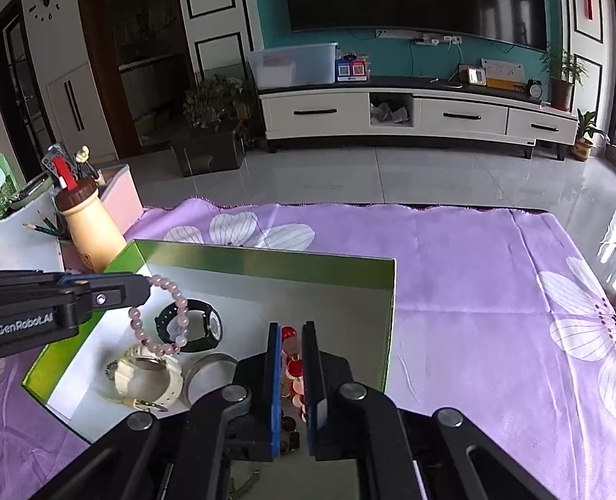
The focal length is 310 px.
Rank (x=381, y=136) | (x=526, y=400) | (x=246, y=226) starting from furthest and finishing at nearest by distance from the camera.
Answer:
(x=381, y=136) > (x=246, y=226) > (x=526, y=400)

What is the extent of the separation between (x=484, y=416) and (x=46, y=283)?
32.0 centimetres

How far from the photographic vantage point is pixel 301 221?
0.43m

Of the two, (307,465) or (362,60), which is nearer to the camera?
(307,465)

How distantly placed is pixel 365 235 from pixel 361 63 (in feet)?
5.00

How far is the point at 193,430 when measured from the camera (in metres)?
0.06

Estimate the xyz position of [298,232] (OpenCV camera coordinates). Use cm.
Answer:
(-1.3, -2.4, 41.3)

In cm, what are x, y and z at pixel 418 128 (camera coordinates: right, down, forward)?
(62.4, -68.4, 158.4)

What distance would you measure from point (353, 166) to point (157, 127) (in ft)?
7.80

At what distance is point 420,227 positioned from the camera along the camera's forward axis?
396 millimetres

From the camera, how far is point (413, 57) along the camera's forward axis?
1.58 meters

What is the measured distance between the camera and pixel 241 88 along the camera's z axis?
164.8 centimetres

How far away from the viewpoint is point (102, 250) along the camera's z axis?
1.112 ft

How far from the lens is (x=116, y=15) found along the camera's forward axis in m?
2.36

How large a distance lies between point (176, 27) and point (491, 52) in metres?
3.23

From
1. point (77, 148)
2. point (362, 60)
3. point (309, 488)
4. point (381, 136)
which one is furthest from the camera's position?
point (77, 148)

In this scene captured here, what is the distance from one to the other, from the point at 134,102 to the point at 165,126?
438 millimetres

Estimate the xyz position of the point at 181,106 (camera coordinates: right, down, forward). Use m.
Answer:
(-1.485, -1.714, 3.197)

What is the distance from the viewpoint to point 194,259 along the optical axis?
0.984 ft

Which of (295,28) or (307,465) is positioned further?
(295,28)

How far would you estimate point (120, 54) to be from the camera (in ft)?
8.33

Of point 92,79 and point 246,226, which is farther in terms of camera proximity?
point 92,79
